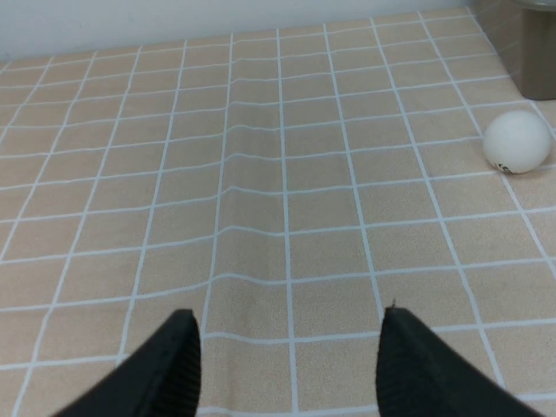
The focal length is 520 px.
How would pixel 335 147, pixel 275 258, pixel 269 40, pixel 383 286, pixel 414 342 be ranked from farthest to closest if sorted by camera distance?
pixel 269 40
pixel 335 147
pixel 275 258
pixel 383 286
pixel 414 342

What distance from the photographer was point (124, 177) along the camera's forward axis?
0.393 metres

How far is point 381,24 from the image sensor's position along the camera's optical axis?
1.747 feet

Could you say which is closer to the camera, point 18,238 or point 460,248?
point 460,248

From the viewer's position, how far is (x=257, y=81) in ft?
1.565

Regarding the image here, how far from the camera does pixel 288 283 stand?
0.300m

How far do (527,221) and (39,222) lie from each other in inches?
12.61

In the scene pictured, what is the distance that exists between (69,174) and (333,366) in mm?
258

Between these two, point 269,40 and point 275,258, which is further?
point 269,40

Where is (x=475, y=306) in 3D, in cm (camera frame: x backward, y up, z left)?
(-27.6, -5.1, -10.4)

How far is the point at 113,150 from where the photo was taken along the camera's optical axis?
42.0 cm

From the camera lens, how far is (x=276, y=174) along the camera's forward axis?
37.5 centimetres

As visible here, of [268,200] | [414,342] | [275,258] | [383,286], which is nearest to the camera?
[414,342]

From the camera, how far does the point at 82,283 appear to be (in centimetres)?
31.9

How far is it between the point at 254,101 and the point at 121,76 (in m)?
0.149

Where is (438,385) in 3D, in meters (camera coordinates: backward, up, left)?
(-0.083, -0.028, -0.025)

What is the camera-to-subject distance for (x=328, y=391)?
25.0cm

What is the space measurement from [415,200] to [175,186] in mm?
168

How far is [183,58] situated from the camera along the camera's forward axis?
52.6 centimetres

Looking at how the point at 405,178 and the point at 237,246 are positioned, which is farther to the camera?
the point at 405,178

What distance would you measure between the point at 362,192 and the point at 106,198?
182 mm

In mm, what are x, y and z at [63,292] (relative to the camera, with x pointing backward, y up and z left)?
(-316, -51, 129)

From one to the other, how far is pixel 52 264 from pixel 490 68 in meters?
0.377
